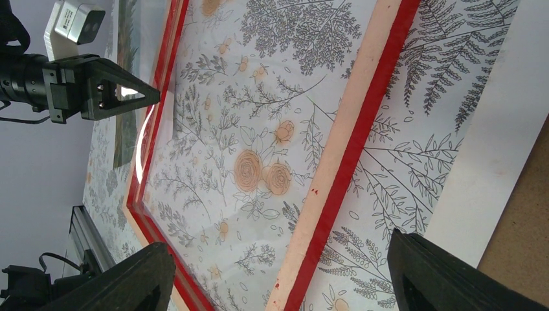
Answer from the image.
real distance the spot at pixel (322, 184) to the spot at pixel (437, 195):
6.5 cm
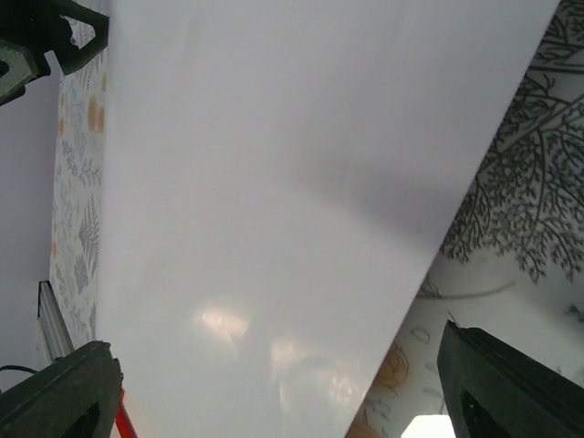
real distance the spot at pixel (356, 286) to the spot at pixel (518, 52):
8.9 cm
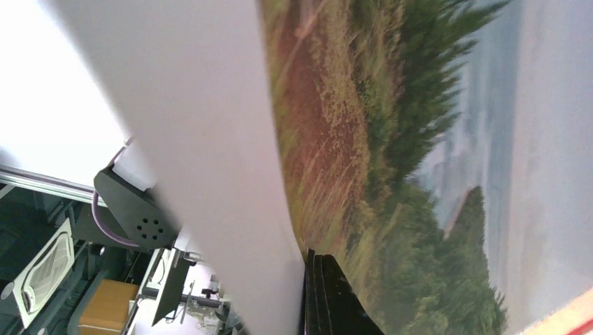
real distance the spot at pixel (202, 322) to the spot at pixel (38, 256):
197.8 cm
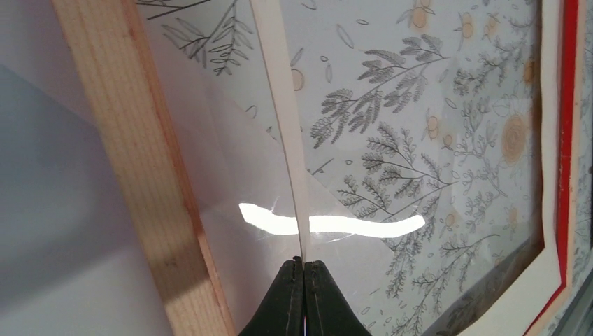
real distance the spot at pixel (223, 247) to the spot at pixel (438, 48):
16.1 cm
